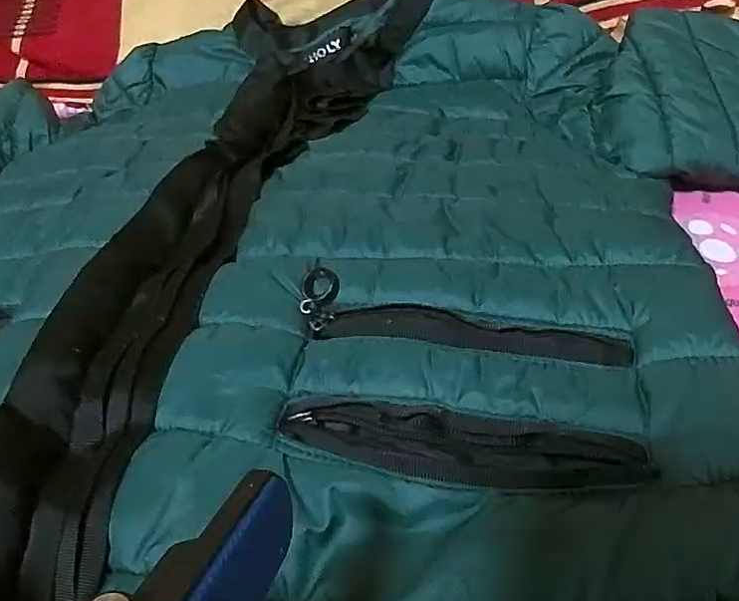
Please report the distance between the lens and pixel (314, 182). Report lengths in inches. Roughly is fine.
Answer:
12 in
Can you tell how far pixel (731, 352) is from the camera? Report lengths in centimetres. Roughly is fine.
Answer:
18 cm
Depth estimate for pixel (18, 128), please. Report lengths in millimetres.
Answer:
435 mm
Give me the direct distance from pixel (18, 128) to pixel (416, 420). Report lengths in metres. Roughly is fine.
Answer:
0.44 m
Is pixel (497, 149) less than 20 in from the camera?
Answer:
Yes
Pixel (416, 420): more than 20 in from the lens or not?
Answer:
No
